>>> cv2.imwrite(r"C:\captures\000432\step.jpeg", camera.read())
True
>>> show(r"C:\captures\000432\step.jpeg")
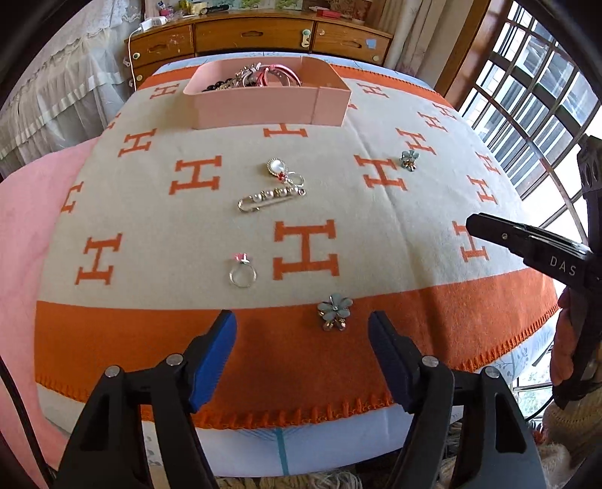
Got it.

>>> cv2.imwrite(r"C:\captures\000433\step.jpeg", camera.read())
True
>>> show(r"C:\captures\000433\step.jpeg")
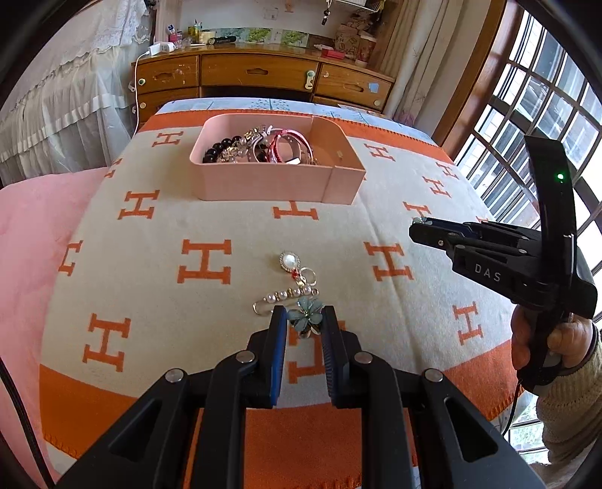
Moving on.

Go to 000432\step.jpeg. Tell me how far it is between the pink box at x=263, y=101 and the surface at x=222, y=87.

7.3 cm.

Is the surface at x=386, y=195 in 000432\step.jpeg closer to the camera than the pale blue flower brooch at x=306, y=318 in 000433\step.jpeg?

No.

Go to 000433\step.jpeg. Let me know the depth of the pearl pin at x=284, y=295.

17.9 cm.

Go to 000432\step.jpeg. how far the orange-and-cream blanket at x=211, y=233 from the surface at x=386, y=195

15.3 cm.

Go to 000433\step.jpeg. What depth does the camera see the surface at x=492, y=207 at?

62.7 cm.

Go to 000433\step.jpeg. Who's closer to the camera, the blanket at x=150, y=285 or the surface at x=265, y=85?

The blanket at x=150, y=285.

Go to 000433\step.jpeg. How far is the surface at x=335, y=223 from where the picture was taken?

23.6 cm.

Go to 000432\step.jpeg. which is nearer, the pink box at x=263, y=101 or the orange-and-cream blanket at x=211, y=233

The orange-and-cream blanket.

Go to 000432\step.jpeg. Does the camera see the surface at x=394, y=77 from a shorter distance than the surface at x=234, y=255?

No.

